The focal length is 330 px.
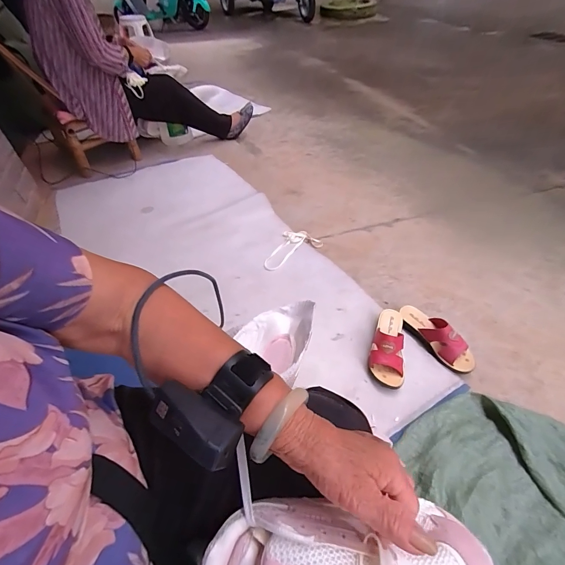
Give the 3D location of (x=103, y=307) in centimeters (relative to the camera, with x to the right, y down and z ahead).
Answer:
(-14.3, 2.0, 26.4)

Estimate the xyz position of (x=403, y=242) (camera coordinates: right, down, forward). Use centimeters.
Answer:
(44.7, -14.8, 121.5)

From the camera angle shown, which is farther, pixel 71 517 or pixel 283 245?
pixel 283 245

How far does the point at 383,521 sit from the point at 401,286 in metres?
0.91

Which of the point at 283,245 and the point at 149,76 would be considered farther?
the point at 149,76

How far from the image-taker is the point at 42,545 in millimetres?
185

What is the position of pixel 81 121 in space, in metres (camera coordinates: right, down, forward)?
(-0.852, -0.680, 1.399)

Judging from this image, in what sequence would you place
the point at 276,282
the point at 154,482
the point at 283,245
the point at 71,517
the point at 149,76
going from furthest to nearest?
the point at 149,76, the point at 283,245, the point at 276,282, the point at 154,482, the point at 71,517

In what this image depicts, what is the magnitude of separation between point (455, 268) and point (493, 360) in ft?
1.18

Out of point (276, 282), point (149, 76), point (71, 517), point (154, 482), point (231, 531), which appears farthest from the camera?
point (149, 76)

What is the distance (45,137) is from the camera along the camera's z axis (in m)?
1.64

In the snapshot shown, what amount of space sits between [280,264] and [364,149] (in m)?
1.11

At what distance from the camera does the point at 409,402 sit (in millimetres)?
789

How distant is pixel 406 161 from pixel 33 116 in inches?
74.77

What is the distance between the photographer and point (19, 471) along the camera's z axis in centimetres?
17.9

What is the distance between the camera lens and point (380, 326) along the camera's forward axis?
907 millimetres

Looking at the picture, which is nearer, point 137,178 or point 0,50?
point 0,50

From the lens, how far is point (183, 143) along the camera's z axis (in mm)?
1803

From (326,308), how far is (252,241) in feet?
1.41

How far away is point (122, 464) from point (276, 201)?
50.74 inches

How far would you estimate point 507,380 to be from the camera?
0.83m

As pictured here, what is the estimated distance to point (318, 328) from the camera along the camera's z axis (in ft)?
3.13

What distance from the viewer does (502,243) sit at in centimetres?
124.7
